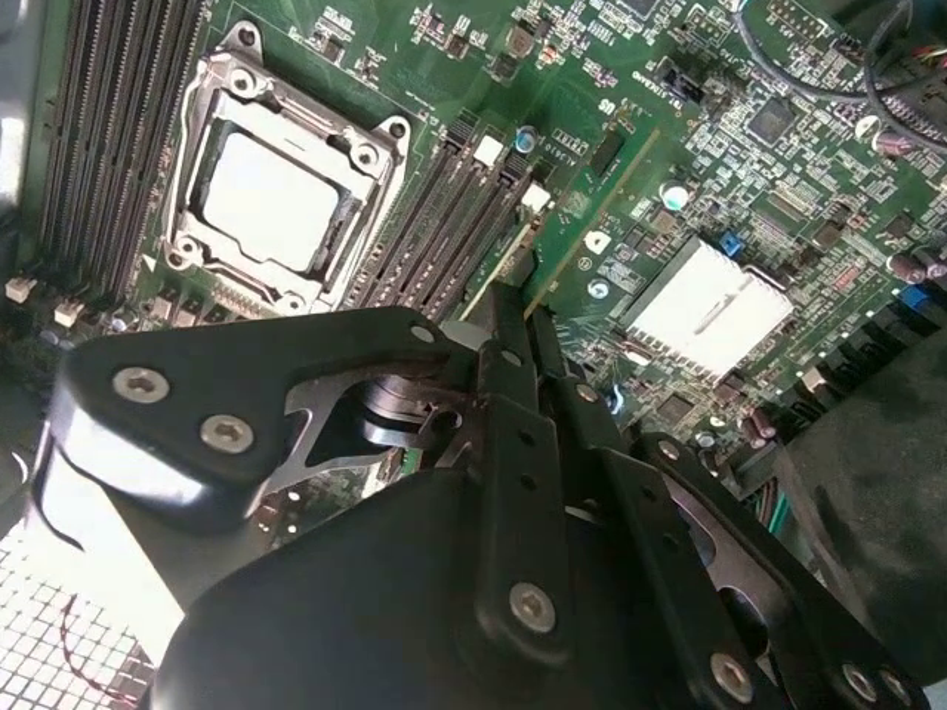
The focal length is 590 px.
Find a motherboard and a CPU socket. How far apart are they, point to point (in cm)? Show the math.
Motherboard: pixel (247, 159), depth ~ 20.5 cm
CPU socket: pixel (284, 188), depth ~ 21.0 cm
Offset across the image ~ 1.5 cm
Depth offset = 21.0 - 20.5 = 0.5 cm
Total distance = sqrt(offset across the image**2 + depth offset**2) = sqrt(1.5**2 + 0.5**2) = 1.6 cm
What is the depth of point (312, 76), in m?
0.20
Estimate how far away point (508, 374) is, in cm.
12.0
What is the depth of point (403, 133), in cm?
20.2
